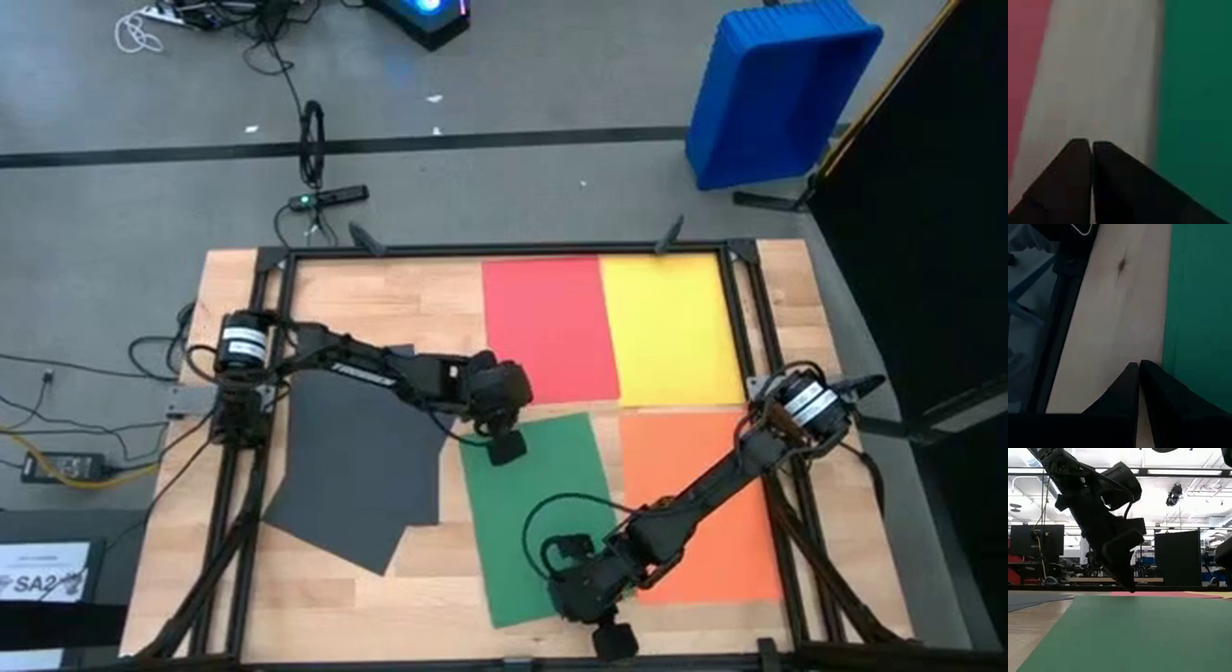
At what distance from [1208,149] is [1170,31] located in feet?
0.114

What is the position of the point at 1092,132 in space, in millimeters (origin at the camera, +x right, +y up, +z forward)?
(-8, -6, 124)

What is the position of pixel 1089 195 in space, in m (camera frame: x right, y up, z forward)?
(-0.006, -0.014, 0.078)

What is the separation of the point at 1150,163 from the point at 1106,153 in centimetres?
3.0

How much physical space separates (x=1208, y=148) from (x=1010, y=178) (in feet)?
0.179

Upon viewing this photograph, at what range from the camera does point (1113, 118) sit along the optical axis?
12.6 centimetres

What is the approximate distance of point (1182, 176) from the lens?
12.6 cm

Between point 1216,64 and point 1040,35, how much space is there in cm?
5.0

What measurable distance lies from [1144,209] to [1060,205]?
0.52 inches

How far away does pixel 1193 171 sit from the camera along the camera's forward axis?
126 millimetres

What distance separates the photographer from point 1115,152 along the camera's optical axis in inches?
3.88

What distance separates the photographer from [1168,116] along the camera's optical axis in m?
0.128

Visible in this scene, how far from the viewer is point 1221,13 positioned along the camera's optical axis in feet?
0.441

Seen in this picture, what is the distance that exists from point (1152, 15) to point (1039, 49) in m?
0.034

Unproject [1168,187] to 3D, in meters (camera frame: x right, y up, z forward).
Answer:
(0.008, -0.013, 0.083)

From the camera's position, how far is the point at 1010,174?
0.395ft

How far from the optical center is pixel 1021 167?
0.121m

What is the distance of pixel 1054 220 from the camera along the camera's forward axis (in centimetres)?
6.6
